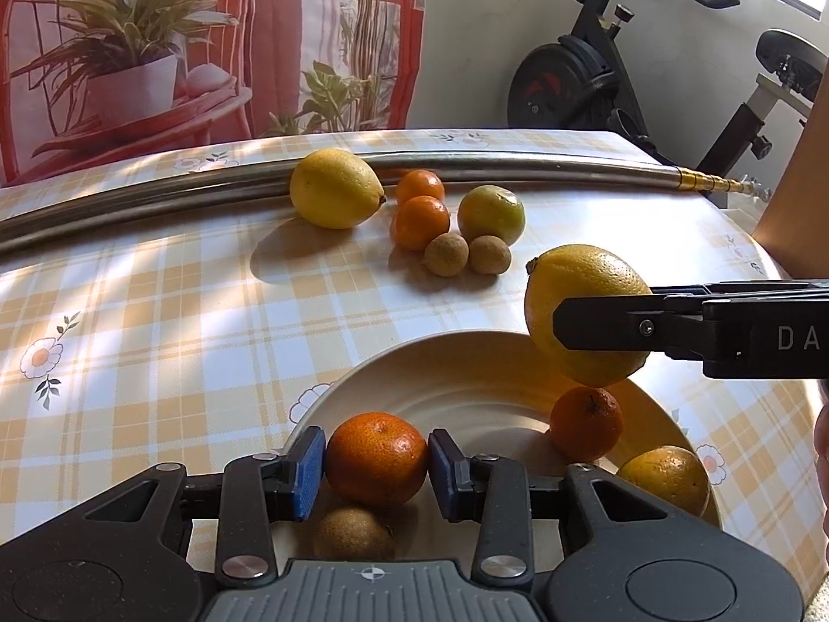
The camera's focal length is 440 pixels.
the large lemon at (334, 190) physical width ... 2.2 inches
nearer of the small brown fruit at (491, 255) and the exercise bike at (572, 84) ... the small brown fruit
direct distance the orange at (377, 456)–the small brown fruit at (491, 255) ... 7.0 inches
